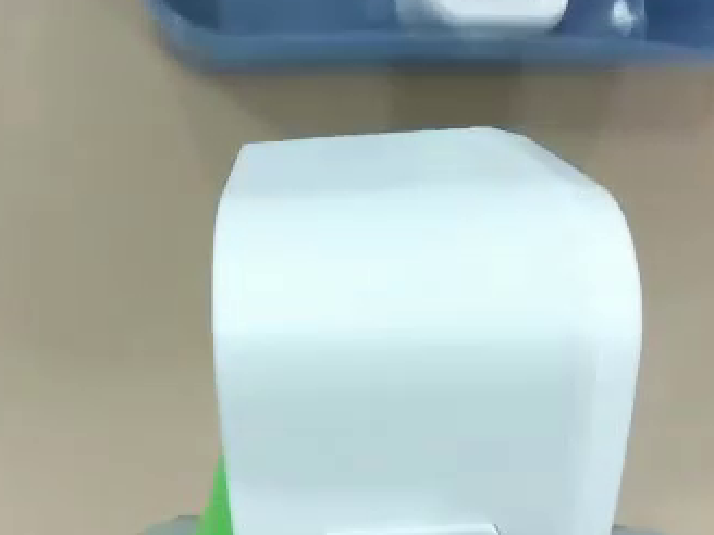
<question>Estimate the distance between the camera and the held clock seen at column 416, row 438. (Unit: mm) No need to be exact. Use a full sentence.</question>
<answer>In camera coordinates, the held clock seen at column 416, row 438 has a depth of 89 millimeters.</answer>
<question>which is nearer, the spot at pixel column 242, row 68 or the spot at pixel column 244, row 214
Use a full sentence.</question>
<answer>For the spot at pixel column 242, row 68 versus the spot at pixel column 244, row 214, closer to the camera is the spot at pixel column 244, row 214.</answer>
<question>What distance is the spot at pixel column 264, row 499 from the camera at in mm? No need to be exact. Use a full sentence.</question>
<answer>The distance from the camera to the spot at pixel column 264, row 499 is 92 millimeters.</answer>
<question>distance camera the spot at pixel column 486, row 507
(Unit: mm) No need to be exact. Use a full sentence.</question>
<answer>The distance from the camera to the spot at pixel column 486, row 507 is 92 millimeters.</answer>
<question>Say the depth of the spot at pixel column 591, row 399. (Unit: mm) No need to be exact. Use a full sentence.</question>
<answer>The depth of the spot at pixel column 591, row 399 is 89 millimeters.</answer>
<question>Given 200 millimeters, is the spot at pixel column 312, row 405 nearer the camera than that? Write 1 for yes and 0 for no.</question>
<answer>1</answer>
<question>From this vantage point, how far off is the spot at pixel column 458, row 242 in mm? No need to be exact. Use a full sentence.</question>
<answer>From the lens, the spot at pixel column 458, row 242 is about 88 millimeters away.</answer>
